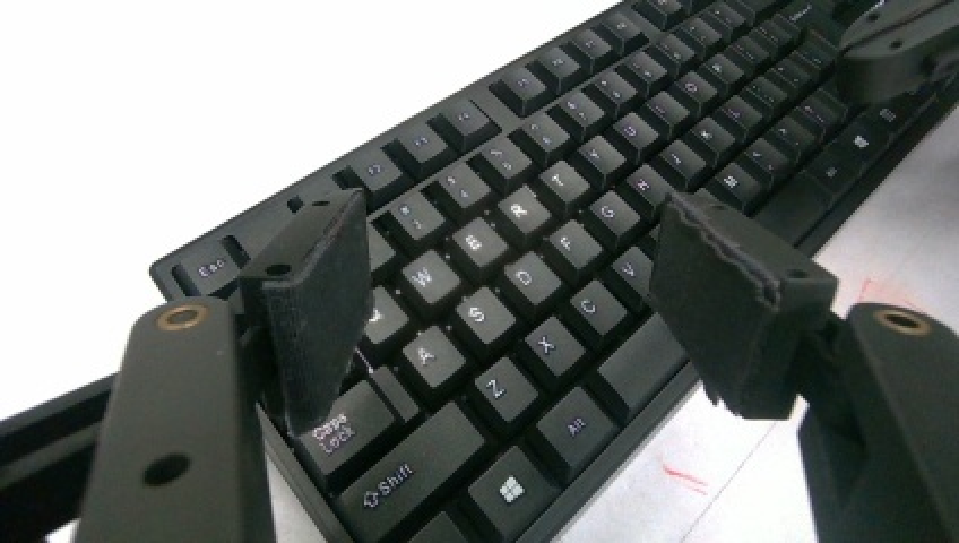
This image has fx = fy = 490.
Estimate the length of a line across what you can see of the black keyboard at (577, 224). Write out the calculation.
True size ≈ 13.1 cm
Edges: (491, 74), (679, 401)
Apparent size = √((679 - 491)² + (401 - 74)²) = 377 px
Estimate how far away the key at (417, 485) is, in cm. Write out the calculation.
True size ≈ 1.6 cm
Edges: (391, 453), (433, 504)
Apparent size = √((433 - 391)² + (504 - 453)²) = 66 px
Depth = focal length × true size / apparent size = 490 × 1.6 / 66 = 11.9 cm
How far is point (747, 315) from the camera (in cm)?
7.7
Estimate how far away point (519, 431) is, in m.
0.131
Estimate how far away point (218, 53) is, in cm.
20.1
